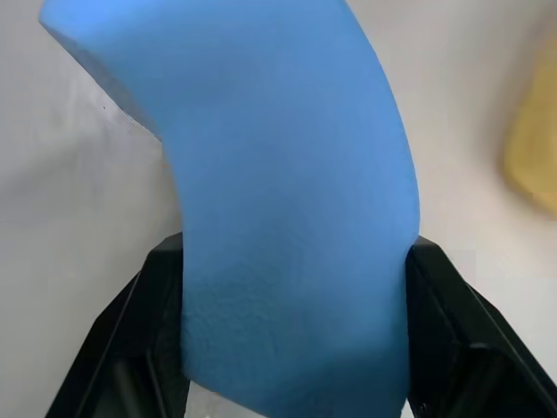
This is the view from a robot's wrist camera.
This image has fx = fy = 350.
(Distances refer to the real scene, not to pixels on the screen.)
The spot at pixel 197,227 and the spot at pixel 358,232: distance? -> My estimate is 3.1 cm.
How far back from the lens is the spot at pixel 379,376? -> Roughly 6.8 cm.
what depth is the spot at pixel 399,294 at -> The camera is 7.2 cm from the spot at pixel 399,294.
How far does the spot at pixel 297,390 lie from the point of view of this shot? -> Its depth is about 6.6 cm.
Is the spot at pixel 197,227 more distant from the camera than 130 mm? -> No.
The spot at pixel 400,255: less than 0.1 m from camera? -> Yes.
